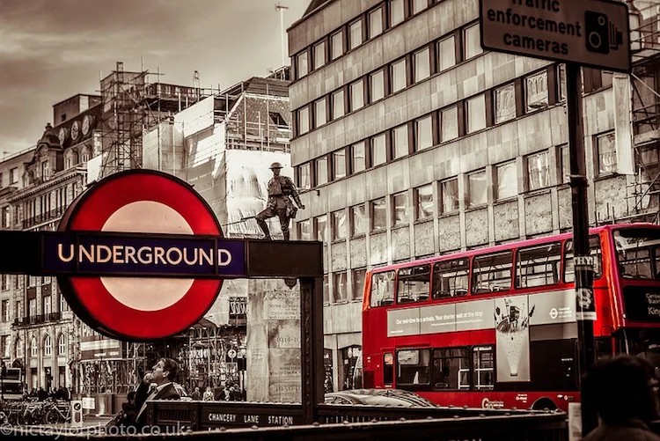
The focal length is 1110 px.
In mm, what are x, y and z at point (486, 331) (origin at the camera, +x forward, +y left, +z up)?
(24766, -3478, -2469)

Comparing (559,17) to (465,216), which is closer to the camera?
(559,17)

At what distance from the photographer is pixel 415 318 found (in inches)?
1065

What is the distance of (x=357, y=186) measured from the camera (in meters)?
52.8

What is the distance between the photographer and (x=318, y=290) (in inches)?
253

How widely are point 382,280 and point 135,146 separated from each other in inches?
2008

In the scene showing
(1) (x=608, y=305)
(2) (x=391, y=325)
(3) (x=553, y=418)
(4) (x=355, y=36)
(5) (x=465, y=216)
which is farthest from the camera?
(4) (x=355, y=36)

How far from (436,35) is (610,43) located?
3973cm

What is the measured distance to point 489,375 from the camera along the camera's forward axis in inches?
984

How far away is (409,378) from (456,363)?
1.94 m

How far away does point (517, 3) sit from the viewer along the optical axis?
7730 millimetres

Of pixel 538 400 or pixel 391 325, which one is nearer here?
pixel 538 400

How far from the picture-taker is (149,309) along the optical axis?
15.6 ft

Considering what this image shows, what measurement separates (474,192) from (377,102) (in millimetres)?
8503

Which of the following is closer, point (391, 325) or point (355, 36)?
point (391, 325)

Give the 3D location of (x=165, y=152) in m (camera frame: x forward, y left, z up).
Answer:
(69.94, 10.32, 4.26)

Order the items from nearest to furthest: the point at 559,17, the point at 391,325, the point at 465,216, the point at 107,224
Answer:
the point at 107,224 < the point at 559,17 < the point at 391,325 < the point at 465,216

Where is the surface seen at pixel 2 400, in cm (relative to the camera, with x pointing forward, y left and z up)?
(4038, 1190, -652)

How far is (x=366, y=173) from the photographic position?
52.1m

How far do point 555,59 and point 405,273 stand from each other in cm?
2030

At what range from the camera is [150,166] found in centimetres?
7338

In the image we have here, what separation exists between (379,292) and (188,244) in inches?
942

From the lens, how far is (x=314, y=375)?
653cm
